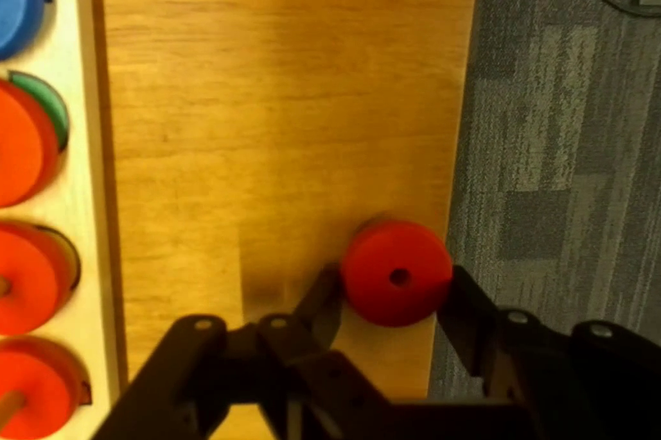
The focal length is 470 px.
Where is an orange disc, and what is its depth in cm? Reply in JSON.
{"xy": [397, 265], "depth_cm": 14.9}
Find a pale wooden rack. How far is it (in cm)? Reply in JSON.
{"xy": [86, 211], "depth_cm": 14.5}
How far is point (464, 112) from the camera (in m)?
1.018
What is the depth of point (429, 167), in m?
0.159
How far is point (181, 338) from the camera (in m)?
0.115
